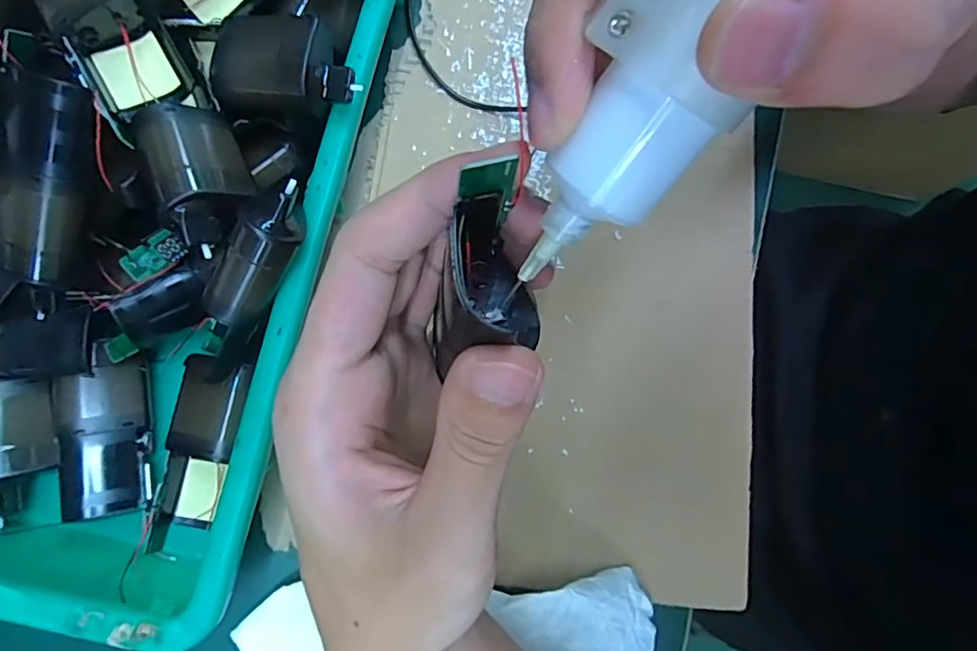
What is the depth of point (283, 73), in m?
0.229
